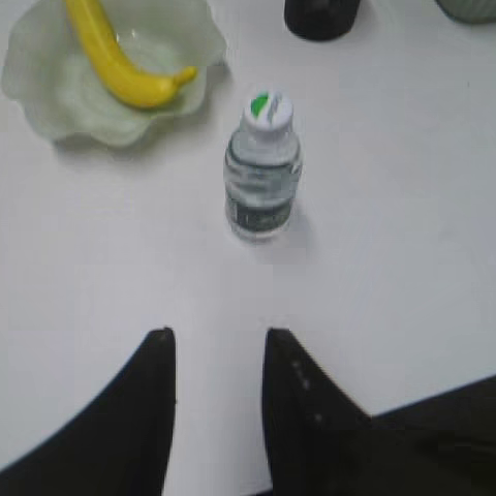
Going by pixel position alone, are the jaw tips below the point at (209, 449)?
no
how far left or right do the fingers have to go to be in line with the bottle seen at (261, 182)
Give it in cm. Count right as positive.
+3
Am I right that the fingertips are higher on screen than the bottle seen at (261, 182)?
no
